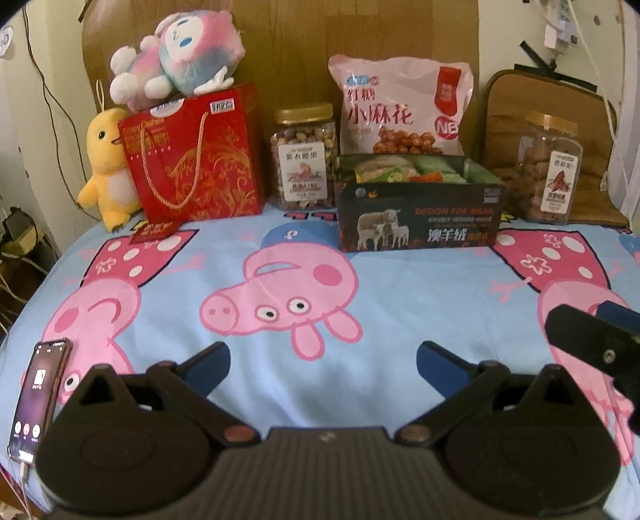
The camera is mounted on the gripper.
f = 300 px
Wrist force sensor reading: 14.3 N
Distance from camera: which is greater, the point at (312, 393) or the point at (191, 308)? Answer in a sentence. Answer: The point at (191, 308) sits farther back.
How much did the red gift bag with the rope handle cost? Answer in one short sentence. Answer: I can't tell its price from the photo.
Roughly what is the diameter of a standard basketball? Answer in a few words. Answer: About 24 centimetres
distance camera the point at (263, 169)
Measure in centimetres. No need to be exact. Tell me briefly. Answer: Depth: 45 centimetres.
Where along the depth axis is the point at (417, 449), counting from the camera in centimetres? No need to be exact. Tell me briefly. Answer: Estimated at 5 centimetres.
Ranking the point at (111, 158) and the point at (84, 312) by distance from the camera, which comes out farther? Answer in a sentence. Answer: The point at (111, 158) is more distant.
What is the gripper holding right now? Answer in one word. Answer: Nothing
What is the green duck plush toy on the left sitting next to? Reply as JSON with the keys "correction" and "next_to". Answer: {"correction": "the duck plush toy is yellow, not green", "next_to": "a red bag"}
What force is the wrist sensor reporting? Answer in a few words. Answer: 14.3 N
